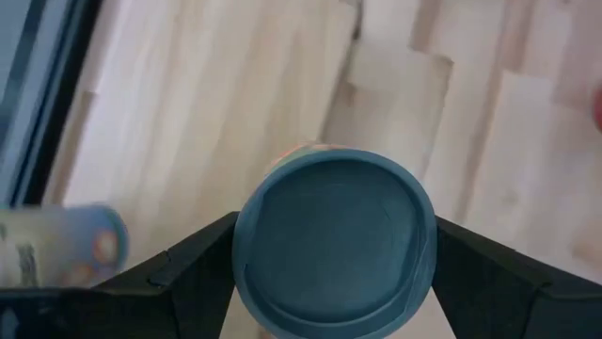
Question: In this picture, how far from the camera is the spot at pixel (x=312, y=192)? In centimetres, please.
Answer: Close to 10 cm.

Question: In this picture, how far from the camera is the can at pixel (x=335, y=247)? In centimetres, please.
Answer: Close to 11 cm.

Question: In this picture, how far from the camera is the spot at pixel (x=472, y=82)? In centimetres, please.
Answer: Close to 27 cm.

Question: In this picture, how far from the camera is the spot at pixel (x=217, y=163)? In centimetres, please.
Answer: Close to 25 cm.

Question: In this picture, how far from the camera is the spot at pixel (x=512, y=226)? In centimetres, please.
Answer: Close to 27 cm.

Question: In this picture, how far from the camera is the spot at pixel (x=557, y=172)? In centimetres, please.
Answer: Close to 26 cm.

